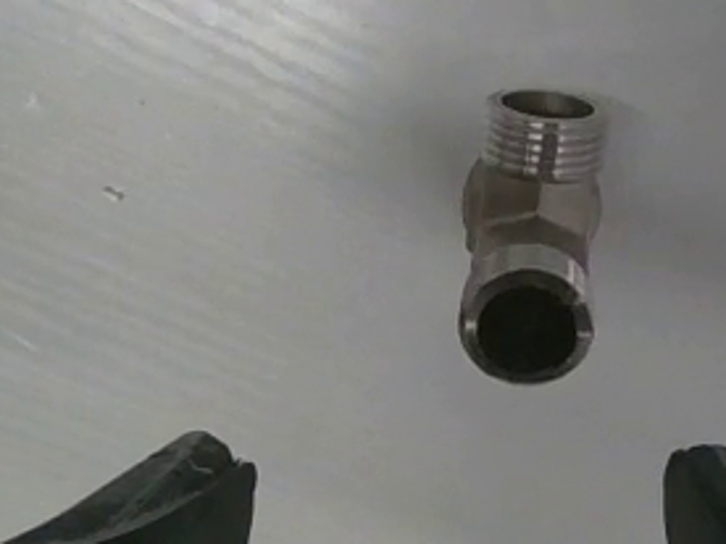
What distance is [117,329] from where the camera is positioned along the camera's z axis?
0.24 metres

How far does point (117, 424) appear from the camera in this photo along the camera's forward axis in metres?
0.25

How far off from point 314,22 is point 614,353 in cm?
8.8

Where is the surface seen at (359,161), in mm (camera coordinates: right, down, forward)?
(0, -21, 217)

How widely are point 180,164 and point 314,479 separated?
77mm

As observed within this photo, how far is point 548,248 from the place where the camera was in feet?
0.55

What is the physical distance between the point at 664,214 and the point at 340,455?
8.8 cm

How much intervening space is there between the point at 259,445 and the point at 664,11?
12.5 cm

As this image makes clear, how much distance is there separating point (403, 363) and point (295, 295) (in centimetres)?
2.6

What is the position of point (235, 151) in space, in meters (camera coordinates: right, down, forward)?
(-0.024, -0.023, 0.220)

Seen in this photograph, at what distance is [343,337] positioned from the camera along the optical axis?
235 mm

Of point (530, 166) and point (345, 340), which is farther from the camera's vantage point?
point (345, 340)

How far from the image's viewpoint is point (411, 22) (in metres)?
0.20

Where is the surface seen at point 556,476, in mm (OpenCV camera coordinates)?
(42, 45, 242)

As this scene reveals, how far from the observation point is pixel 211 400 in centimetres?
24.6

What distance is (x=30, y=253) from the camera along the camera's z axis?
0.24m

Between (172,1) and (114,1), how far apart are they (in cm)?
1.1

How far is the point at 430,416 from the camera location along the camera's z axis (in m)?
0.24

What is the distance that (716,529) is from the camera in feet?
0.37
